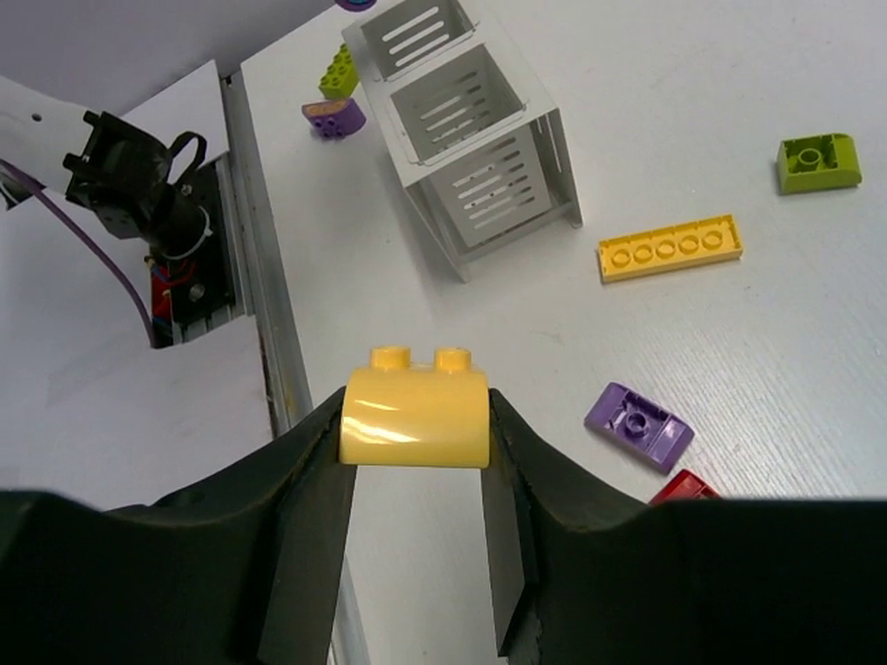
Q1. Which is horizontally closer to the right edge of the image, the lime green lego near (814, 162) or the purple lego near (629, 419)?
A1. the lime green lego

Q2. From this camera angle, which side of the lime green lego near (814, 162) should you search to find the purple lego near (629, 419): right or left?
A2. left

Q3. In a NumPy image array indexed as img[row, col] with row 0 at the top, is the row index of the yellow lego near (707, 241) larger than that of the purple lego near (629, 419)?
A3. no

